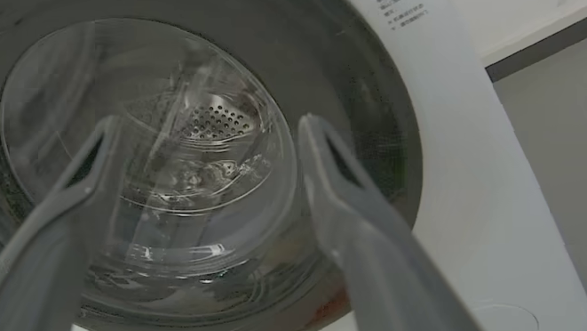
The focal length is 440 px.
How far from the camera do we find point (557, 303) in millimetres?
550

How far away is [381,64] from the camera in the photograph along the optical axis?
0.33m

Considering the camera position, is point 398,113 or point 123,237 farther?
point 123,237

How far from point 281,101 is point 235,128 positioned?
0.344 feet

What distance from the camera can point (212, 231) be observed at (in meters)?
0.53

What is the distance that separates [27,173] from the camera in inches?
17.96

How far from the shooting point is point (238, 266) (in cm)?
50.7

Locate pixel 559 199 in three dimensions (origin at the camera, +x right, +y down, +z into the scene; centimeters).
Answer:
(40.2, 4.8, 76.8)

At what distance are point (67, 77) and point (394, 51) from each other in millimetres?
313

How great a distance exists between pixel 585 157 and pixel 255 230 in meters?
0.60

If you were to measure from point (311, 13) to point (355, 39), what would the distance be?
37 mm

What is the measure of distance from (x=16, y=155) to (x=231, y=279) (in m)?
0.28

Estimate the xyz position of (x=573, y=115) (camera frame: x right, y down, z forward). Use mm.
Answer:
(498, -95, 885)

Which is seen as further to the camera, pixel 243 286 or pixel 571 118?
pixel 571 118

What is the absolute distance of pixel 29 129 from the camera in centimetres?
43.3

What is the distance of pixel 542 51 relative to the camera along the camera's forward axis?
3.475 feet

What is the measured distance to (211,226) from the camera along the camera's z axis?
1.736 feet

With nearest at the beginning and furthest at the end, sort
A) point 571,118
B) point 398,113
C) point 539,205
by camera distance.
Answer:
point 398,113 → point 539,205 → point 571,118

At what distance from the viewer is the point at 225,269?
1.680 feet

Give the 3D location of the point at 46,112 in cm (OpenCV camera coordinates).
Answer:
(-26.4, -5.4, 43.2)

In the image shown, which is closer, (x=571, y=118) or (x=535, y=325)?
(x=535, y=325)

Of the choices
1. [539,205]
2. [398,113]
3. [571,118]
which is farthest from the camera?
[571,118]

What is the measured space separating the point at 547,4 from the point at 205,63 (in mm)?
891
